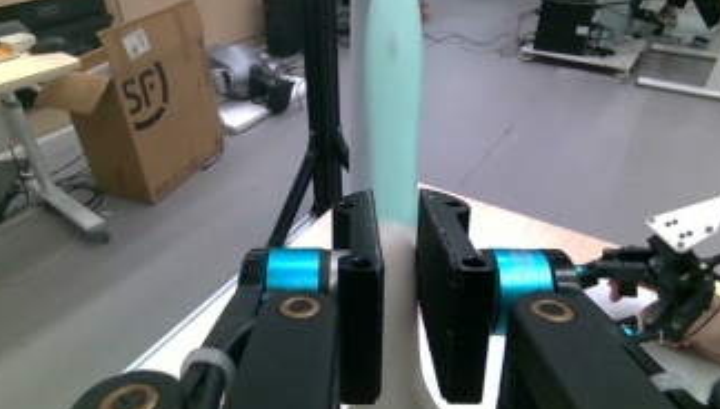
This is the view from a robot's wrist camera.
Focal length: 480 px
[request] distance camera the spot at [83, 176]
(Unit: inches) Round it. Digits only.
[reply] 82
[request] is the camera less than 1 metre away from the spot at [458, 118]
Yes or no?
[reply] no
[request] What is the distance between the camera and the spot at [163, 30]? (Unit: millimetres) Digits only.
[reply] 1747
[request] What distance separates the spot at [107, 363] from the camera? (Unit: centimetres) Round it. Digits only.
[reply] 129
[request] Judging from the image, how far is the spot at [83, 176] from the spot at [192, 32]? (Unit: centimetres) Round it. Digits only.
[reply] 81
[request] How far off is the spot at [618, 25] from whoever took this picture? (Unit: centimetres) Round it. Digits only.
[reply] 325
